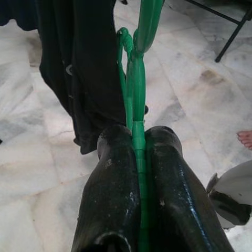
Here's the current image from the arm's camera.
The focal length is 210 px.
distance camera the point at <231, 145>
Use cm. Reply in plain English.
The camera is 88.4 cm from the point at <231, 145>.
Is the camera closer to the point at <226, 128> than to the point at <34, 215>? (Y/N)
N
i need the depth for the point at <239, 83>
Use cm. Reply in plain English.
Roughly 103.5 cm from the viewpoint.
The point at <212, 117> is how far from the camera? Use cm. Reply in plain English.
Roughly 94.2 cm.
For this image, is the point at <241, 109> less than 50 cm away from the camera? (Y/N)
N
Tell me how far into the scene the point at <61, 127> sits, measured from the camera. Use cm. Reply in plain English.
87.3 cm, roughly.
